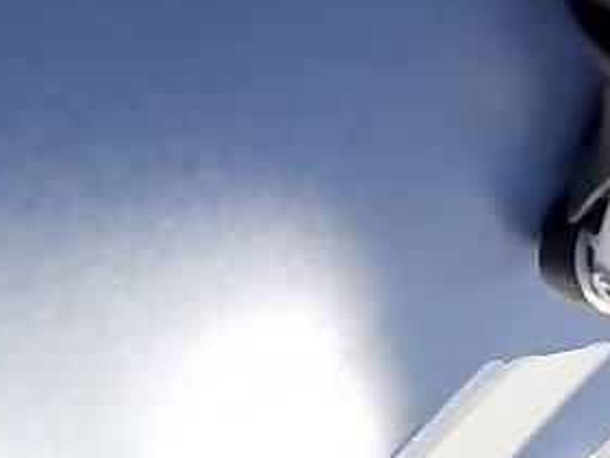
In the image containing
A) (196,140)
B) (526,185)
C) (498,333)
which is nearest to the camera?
(196,140)

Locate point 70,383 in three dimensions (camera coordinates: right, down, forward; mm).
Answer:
(-25, 17, 77)

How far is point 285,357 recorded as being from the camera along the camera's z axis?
8.9cm

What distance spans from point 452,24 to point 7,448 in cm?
6.7

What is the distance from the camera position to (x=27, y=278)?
0.217 feet

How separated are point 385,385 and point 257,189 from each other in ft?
0.17

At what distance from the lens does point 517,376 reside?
0.13 meters

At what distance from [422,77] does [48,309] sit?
4.4cm

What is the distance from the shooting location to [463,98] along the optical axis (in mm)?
70

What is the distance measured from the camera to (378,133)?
0.07 m

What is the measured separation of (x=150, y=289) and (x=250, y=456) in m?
0.04

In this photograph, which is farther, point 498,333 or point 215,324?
point 498,333

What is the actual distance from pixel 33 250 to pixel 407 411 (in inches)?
2.97

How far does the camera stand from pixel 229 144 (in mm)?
64

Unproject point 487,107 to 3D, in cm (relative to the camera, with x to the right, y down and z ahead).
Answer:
(2.1, -1.4, 7.2)

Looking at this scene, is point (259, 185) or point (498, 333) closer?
point (259, 185)

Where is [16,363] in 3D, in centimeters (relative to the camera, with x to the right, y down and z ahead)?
(-2.9, 1.4, 7.2)

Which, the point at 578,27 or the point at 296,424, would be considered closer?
the point at 578,27

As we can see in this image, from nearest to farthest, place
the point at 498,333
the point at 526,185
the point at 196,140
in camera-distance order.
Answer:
the point at 196,140 → the point at 526,185 → the point at 498,333

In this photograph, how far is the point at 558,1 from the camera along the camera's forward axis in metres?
0.07

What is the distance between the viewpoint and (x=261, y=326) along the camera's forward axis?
84 millimetres

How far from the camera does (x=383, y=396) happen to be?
11.0cm
